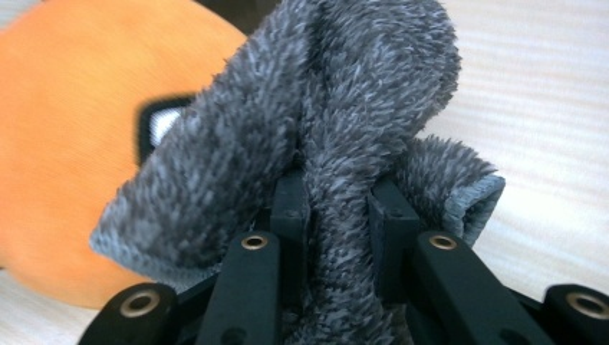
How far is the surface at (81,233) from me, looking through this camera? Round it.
About 0.10m
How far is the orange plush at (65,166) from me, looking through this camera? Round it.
About 0.11m
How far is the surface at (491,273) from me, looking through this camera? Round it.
About 0.06m
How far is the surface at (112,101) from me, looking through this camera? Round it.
About 0.12m
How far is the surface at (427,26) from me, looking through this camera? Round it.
About 0.10m
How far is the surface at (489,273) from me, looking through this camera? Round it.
About 0.06m
